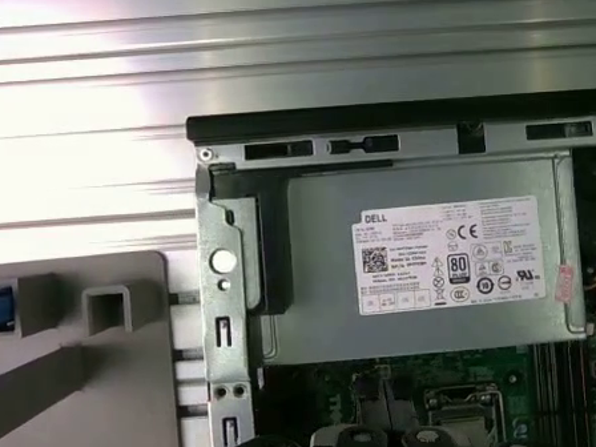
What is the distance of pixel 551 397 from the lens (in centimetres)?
34.3

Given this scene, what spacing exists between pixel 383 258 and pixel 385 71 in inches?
7.92

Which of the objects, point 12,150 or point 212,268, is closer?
point 212,268

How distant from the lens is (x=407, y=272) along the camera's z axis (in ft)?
0.700

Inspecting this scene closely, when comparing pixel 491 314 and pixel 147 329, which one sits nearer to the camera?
pixel 491 314

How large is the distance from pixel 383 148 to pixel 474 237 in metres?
0.053

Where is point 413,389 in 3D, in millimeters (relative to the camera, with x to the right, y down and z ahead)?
(78, 111, 352)

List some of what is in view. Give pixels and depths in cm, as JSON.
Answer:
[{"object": "grey power supply", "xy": [319, 323], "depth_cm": 21.6}, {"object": "white label", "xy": [466, 256], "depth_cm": 21.1}]

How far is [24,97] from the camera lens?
1.281ft

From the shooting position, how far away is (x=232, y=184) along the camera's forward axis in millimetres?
208

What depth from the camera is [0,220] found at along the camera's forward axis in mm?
392

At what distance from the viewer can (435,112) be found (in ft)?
0.660

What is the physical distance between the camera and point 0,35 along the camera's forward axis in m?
0.392

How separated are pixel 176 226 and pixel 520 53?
10.90 inches

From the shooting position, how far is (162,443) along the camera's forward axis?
1.234 feet

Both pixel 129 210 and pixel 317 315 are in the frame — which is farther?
pixel 129 210

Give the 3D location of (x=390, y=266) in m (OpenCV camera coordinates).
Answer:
(0.038, 0.018, 0.214)

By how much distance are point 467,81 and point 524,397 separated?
222mm
